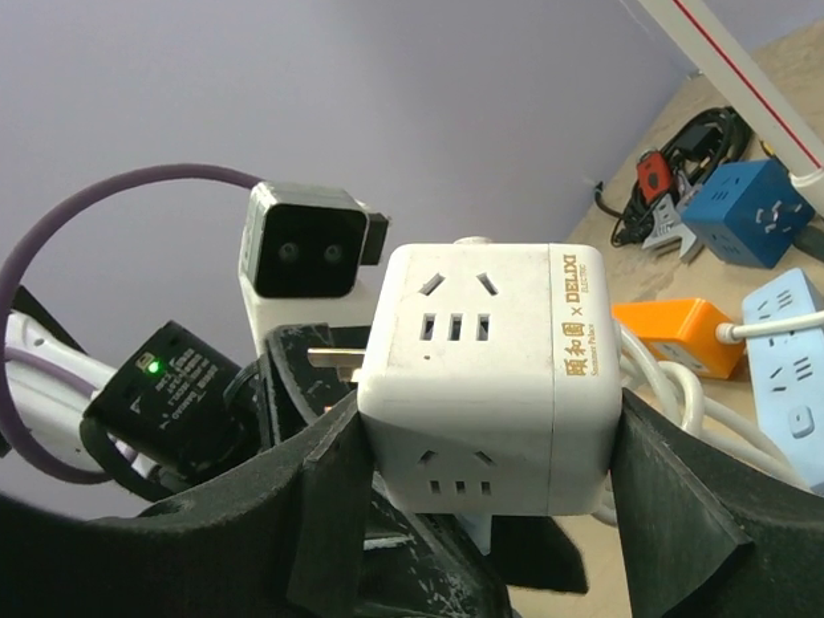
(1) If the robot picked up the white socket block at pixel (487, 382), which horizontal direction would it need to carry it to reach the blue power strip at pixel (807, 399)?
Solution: Right.
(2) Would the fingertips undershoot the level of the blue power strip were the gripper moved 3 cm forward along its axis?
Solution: Yes.
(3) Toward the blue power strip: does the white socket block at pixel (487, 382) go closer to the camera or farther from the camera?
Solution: Farther.
